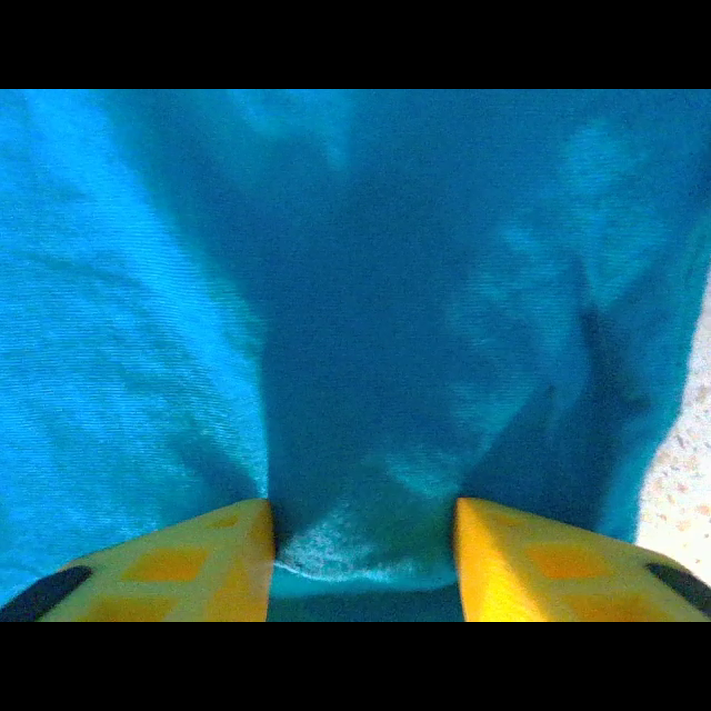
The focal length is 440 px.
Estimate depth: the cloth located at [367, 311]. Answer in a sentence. The cloth located at [367, 311] sits 0.082 m from the camera.
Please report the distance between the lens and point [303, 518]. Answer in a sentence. Point [303, 518] has a depth from the camera of 0.091 m.
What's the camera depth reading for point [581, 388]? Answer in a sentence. Relative to the camera, point [581, 388] sits at a depth of 0.084 m.
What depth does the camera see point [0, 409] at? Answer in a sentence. The picture puts point [0, 409] at a depth of 0.090 m.
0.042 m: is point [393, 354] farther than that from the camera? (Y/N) Y
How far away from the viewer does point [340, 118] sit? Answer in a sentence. Relative to the camera, point [340, 118] sits at a depth of 0.073 m.
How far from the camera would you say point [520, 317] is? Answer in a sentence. The z-distance from the camera to point [520, 317] is 0.079 m.
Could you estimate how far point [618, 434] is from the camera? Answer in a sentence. The camera is separated from point [618, 434] by 0.084 m.
